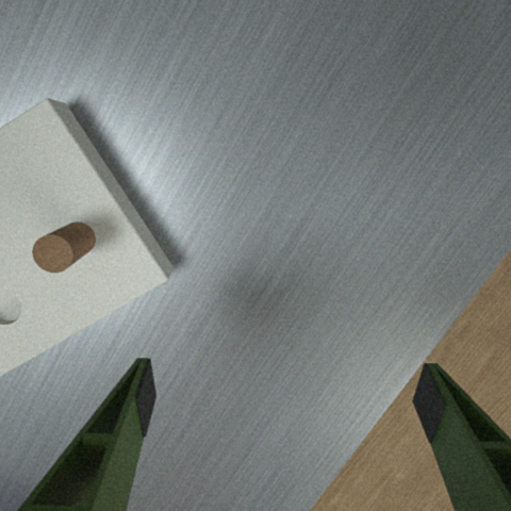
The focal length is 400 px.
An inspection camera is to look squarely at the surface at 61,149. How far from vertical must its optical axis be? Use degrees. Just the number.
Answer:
0
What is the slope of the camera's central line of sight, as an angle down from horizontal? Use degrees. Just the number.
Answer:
75
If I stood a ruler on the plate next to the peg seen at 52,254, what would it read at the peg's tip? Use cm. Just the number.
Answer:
2.4
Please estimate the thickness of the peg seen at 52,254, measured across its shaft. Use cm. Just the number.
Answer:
1.3
